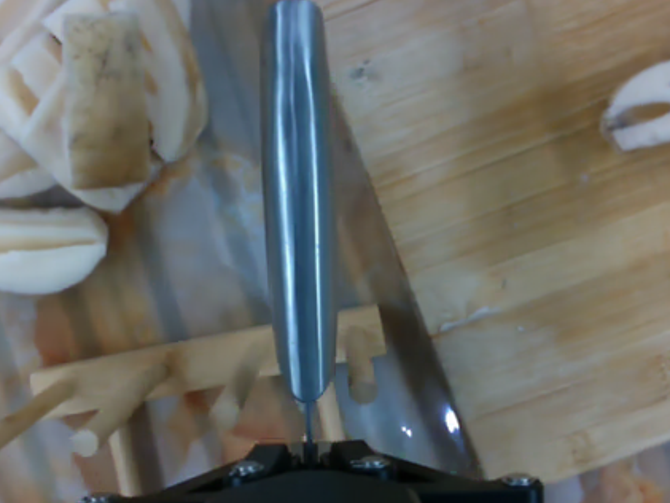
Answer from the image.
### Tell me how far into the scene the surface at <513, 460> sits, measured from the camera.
31.1 centimetres, roughly.

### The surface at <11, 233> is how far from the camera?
Its depth is about 30.2 centimetres.

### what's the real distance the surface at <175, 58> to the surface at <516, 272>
Somewhere around 16.4 centimetres.

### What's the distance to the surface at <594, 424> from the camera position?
30.9 centimetres.

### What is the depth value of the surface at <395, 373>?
Roughly 32.5 centimetres.

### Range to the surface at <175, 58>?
The camera is 28.4 centimetres from the surface at <175, 58>.

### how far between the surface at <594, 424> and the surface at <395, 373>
roughly 8.7 centimetres

